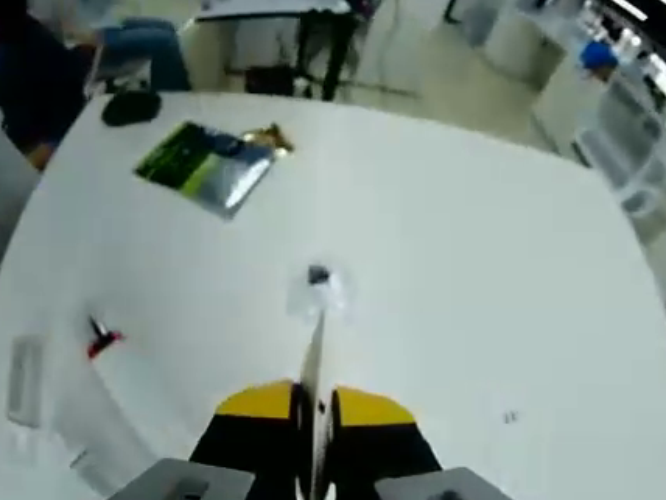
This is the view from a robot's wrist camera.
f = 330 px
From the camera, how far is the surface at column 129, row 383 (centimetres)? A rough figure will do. 21 centimetres.
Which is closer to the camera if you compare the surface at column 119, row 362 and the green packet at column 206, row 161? The surface at column 119, row 362.
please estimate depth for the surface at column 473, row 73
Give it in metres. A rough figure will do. 2.54 metres.
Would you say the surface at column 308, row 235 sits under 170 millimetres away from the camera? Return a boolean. False
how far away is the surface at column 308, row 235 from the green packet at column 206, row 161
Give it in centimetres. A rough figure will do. 16 centimetres.
